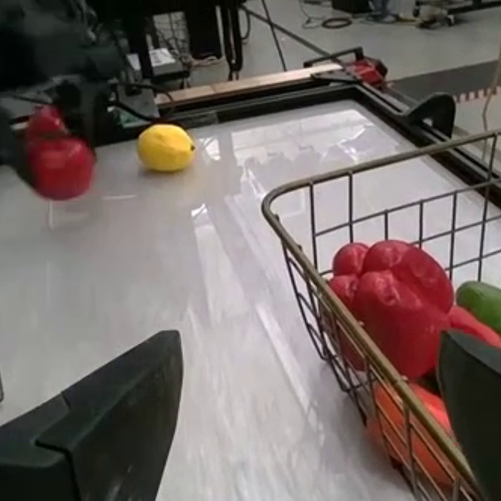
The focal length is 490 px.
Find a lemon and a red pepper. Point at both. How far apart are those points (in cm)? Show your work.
Lemon: pixel (165, 145), depth ≈ 54.8 cm
Red pepper: pixel (396, 305), depth ≈ 24.8 cm
Offset across the image ≈ 23.7 cm
Depth offset = 54.8 − 24.8 = 30.0 cm
Straight-line distance = √(offset across the image² + depth offset²) = √(23.7² + 30.0²) = 38.2 cm
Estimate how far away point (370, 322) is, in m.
0.250
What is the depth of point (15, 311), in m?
0.404
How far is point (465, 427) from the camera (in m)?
0.093
